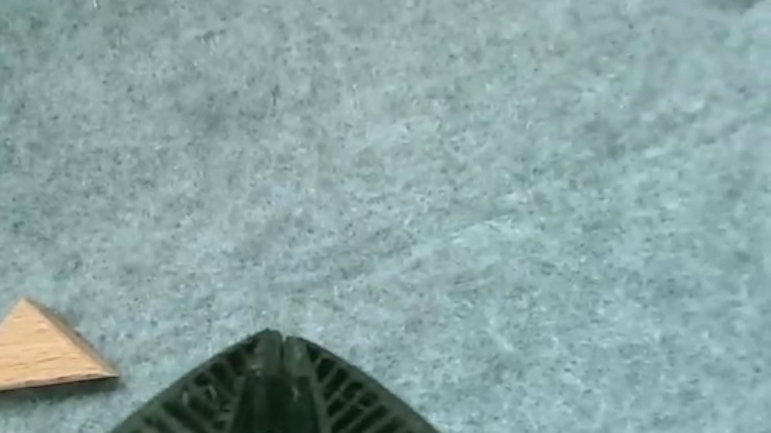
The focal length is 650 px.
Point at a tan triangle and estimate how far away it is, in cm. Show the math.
Pixel: (31, 352)
Edge pixels: (22, 299), (32, 385)
Span in the image = sqrt((32 - 22)**2 + (385 - 299)**2) = 87 px
True span ~ 2.4 cm
Depth = focal length * true span / span in the image = 650 * 2.4 / 87 = 17.9 cm
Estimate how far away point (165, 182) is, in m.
0.197
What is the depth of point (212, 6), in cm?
20.9
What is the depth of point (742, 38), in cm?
18.3
